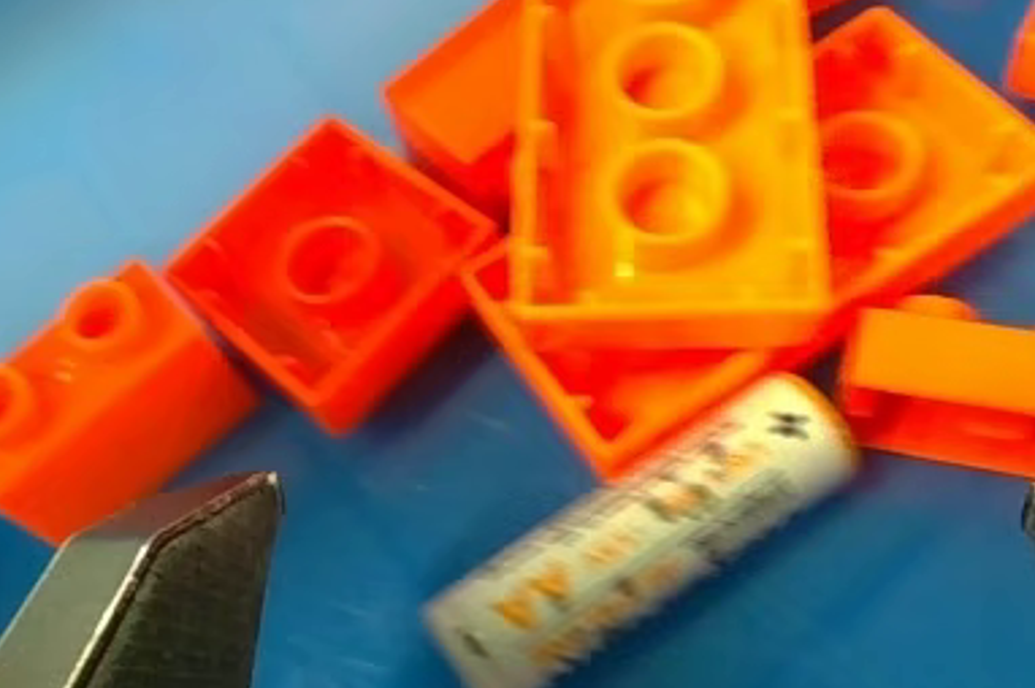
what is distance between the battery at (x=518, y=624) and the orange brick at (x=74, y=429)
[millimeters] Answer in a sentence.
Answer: The battery at (x=518, y=624) and the orange brick at (x=74, y=429) are 57 millimetres apart.
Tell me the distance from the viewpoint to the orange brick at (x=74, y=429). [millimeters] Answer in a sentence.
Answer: The camera's distance to the orange brick at (x=74, y=429) comes out to 126 millimetres.
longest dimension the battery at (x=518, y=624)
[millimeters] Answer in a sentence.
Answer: The maximum extent of the battery at (x=518, y=624) is roughly 51 millimetres.
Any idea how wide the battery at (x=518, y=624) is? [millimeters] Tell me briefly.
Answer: The width of the battery at (x=518, y=624) is 14 millimetres.
